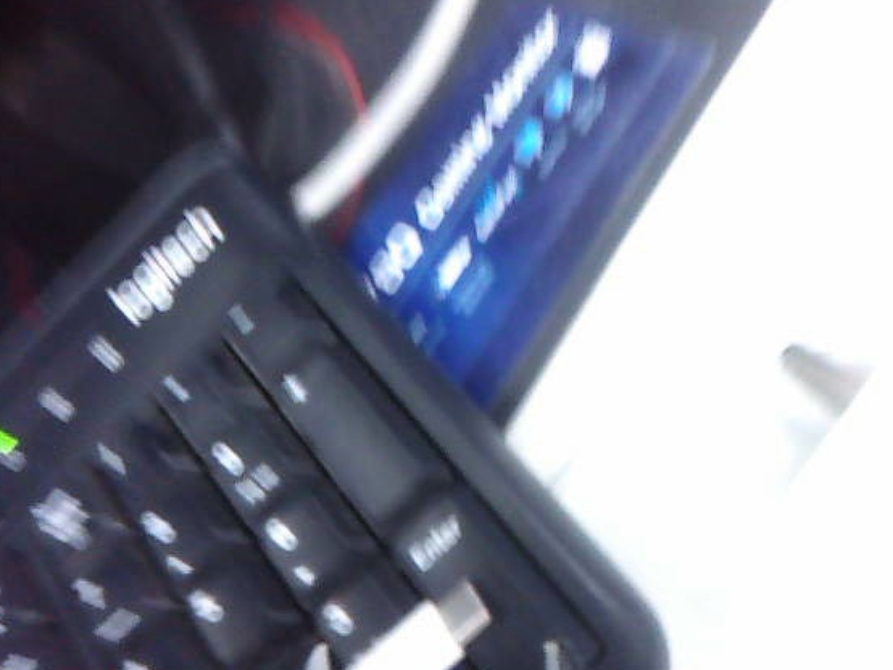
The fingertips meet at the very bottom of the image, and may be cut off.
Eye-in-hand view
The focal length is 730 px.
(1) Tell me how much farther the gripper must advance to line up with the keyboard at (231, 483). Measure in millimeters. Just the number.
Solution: 46
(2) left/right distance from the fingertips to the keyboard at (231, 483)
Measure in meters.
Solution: left: 0.044
